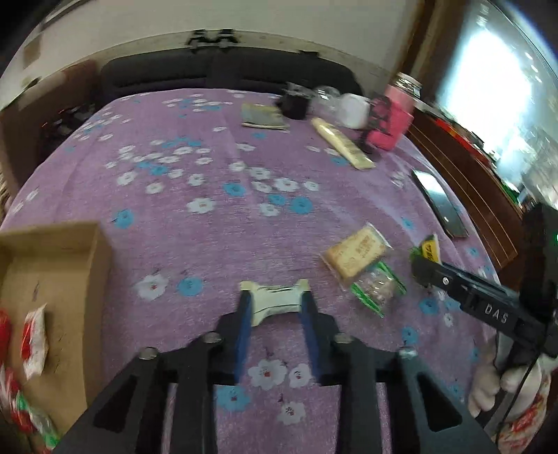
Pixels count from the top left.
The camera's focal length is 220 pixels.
Is the spot at pixel <224, 292> in excess of 0.07m from the lens?
=> yes
Is the small pale wrapped snack near <275, 300> in excess of 0.09m from the lens?
=> yes
Is the tan cracker pack near <357, 254> in excess of 0.1m from the lens?
=> yes
Is the spot at pixel <360, 159> in excess of 0.6m from the lens?
=> no
Is the spot at pixel <118, 286> in excess of 0.3m from the lens?
=> no
Is the spot at pixel <210, 229> in excess of 0.4m from the lens?
=> no
